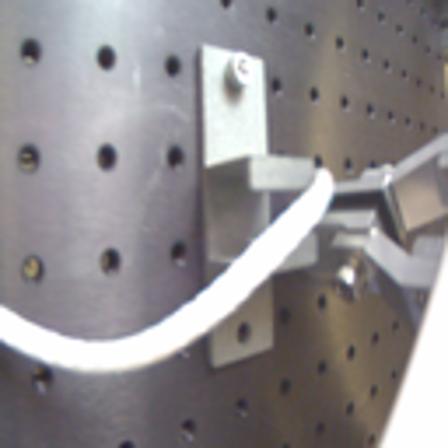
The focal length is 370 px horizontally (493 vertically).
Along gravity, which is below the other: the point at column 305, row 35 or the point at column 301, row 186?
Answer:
the point at column 305, row 35
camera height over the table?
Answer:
approx. 11.3 cm
